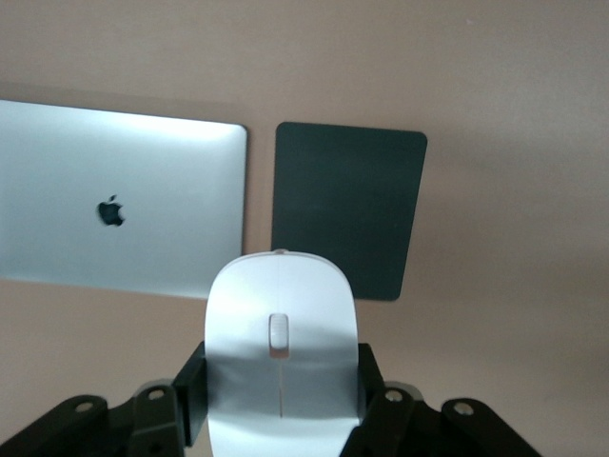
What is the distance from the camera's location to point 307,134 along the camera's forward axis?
39.4 cm

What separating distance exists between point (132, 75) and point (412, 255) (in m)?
0.366

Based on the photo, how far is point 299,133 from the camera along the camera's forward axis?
0.393 metres

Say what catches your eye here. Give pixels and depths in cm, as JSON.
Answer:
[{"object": "mouse", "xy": [283, 353], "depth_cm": 14.3}]

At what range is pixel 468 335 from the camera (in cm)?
48.6

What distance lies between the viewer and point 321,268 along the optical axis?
0.471ft

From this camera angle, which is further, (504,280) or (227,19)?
(504,280)

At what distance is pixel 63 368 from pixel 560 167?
67.7 centimetres

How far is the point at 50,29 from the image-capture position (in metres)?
0.360

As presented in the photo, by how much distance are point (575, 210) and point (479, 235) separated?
0.113 m

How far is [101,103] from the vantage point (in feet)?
1.259

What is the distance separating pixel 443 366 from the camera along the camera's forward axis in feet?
1.649

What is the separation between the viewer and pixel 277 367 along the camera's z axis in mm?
144

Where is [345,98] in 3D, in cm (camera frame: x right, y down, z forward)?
(4.0, -13.9, 38.3)

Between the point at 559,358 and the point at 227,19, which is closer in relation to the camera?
the point at 227,19

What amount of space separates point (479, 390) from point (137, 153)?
0.540 m

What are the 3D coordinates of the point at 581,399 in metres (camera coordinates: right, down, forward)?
(0.393, 0.239, 0.524)

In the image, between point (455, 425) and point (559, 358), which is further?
point (559, 358)
